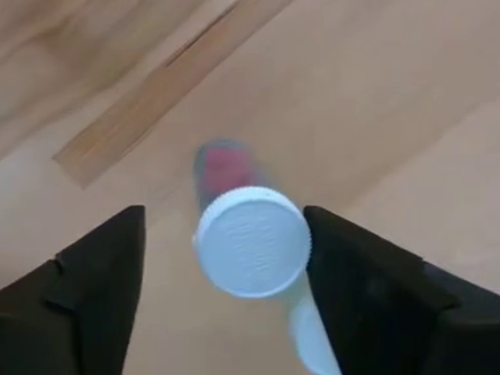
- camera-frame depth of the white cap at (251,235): 10.1cm.
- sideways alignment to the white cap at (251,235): 0.4cm to the right.
